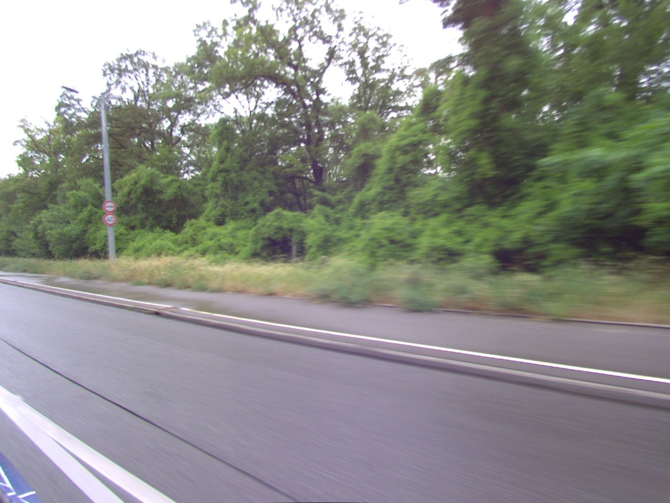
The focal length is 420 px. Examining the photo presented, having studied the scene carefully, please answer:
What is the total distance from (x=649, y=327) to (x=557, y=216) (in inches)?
145

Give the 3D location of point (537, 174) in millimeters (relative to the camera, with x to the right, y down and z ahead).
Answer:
(5521, -2030, 11514)

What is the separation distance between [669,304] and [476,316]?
2.83m

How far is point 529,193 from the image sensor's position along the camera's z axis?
37.0 feet

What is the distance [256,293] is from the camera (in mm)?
12244

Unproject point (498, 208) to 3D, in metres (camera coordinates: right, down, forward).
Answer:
(4.99, -1.28, 12.84)

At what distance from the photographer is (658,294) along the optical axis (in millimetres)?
6786

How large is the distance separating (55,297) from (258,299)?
878 centimetres

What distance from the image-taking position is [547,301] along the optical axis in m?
7.29

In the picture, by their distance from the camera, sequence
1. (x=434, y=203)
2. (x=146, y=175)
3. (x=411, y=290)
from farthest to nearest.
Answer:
(x=146, y=175)
(x=434, y=203)
(x=411, y=290)

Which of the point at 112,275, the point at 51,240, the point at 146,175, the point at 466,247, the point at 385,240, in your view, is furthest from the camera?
the point at 51,240

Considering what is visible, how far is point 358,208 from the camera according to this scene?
20318mm

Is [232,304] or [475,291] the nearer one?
[475,291]

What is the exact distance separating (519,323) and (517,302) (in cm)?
68

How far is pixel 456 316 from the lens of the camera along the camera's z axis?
7.77 metres

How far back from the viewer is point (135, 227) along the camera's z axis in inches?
1151

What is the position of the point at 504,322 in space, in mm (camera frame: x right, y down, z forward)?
(2831, 1147, 7065)

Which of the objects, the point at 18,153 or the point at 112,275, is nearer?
the point at 112,275

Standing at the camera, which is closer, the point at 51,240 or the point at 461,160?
the point at 461,160

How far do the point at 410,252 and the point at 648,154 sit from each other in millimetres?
6546

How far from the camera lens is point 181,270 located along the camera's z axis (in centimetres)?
1689

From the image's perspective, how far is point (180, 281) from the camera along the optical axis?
590 inches

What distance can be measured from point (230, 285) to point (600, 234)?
32.8 ft
